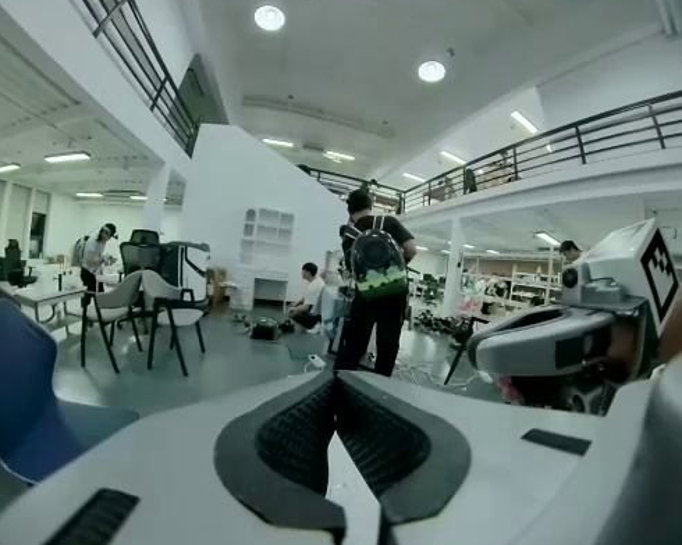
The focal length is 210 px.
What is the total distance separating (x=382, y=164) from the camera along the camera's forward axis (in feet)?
30.388

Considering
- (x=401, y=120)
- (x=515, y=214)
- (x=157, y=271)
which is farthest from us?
(x=401, y=120)

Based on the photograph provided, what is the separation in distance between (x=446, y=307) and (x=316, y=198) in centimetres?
404.2

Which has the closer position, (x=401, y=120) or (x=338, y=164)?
(x=401, y=120)

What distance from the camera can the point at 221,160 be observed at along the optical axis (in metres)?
3.989

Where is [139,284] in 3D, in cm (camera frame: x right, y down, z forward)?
(-178.1, 11.3, 142.6)

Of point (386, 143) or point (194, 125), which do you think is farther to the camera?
point (386, 143)

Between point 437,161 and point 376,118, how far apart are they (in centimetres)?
349.0

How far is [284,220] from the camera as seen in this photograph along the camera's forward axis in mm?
4395

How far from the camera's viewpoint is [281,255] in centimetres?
440.8

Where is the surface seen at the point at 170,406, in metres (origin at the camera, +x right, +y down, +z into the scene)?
(-1.218, 0.982, 1.106)

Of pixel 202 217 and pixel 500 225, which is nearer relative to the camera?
pixel 202 217

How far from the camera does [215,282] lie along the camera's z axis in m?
3.560

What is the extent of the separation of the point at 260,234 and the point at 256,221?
0.281m

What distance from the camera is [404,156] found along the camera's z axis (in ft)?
25.778

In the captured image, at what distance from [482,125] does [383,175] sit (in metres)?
4.760

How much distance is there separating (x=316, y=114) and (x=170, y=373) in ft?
27.920

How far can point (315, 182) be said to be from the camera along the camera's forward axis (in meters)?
4.667

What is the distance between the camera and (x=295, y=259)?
453.8cm

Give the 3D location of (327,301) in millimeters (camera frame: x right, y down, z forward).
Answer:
(-131, 286, 2079)

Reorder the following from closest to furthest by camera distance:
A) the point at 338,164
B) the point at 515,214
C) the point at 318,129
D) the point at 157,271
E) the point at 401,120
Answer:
1. the point at 157,271
2. the point at 515,214
3. the point at 401,120
4. the point at 318,129
5. the point at 338,164

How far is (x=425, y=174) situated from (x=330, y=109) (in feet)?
18.655

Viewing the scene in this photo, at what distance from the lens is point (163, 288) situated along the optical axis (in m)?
1.666
